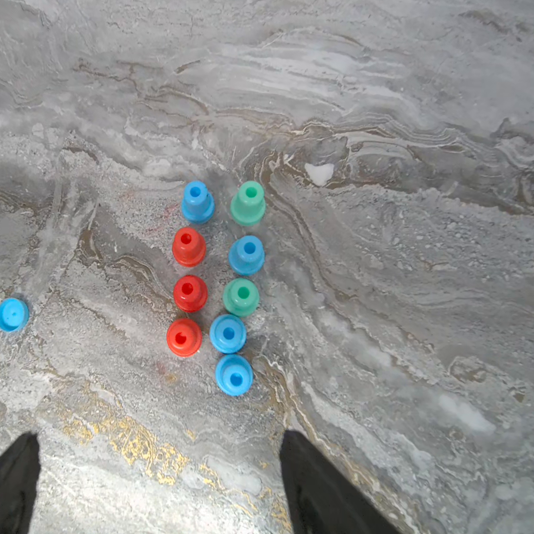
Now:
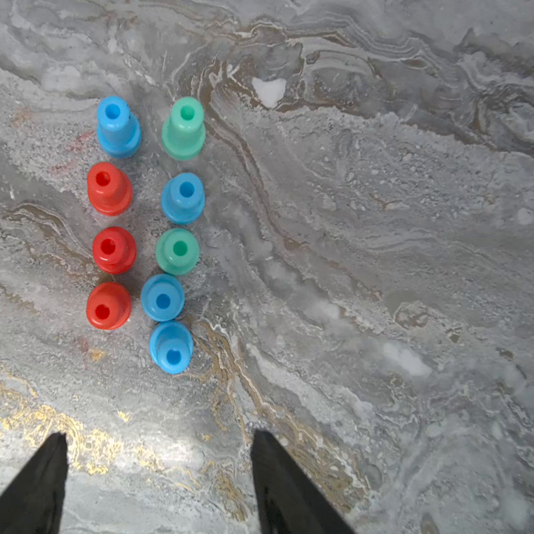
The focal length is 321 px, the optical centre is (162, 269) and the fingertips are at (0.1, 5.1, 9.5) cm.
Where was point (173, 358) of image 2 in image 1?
[235, 382]
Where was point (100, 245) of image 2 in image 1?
[181, 287]
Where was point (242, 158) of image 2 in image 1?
[296, 225]
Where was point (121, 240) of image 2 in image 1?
[197, 284]
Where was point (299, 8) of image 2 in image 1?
[344, 111]
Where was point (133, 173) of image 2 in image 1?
[206, 235]
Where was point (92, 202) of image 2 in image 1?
[175, 256]
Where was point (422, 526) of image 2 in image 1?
out of view
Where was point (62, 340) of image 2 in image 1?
[144, 363]
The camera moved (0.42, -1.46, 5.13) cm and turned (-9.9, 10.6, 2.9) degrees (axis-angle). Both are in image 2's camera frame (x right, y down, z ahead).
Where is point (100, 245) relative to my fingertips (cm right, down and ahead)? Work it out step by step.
In image 1: (181, 287)
Lens distortion: small
Corrected for the turn = (181, 287) rotated by (9.9, -10.6, -2.9) degrees = (121, 232)
Parallax in x = 121 − 100 = 21 px
Pixels from centre = 121 − 162 = -41 px
Depth = (focal length × move right − pixels from centre × move ahead) ÷ parallax = (321 × 0.42 − (-41) × 5.13) ÷ 21 = (134.82 − (-210.33)) ÷ 21 = 345.15 ÷ 21 = 16.4 cm
Right of the camera = (x − centre x) × depth ÷ focal length = (100 − 162) × 16.4 ÷ 321 = -3.2 cm
Down from the camera = (y − centre y) × depth ÷ focal length = (245 − 269) × 16.4 ÷ 321 = -1.2 cm
Offset = (right, down, depth) − fingertips = (-3.2, -1.2, 16.4) − (0.1, 5.1, 9.5) = (-3.3, -6.3, 6.9) cm
Would closing now pinch that exact spot? no
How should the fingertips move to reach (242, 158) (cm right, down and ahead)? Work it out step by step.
In image 1: (296, 225)
Lens distortion: small
Corrected for the turn = (296, 225) rotated by (9.9, -10.6, -2.9) degrees = (231, 165)
Parallax in x = 231 − 242 = -11 px
Pixels from centre = 231 − 162 = 69 px
Depth = (focal length × move right − pixels from centre × move ahead) ÷ parallax = (321 × 0.42 − 69 × 5.13) ÷ (-11) = (134.82 − 353.97) ÷ (-11) = -219.15 ÷ (-11) = 19.9 cm
Right of the camera ≈ 4.9 cm
Down from the camera ≈ -6.4 cm
Offset = (right, down, depth) − fingertips = (4.9, -6.4, 19.9) − (0.1, 5.1, 9.5) = (4.8, -11.5, 10.4) cm
Would closing now pinch that exact spot? no
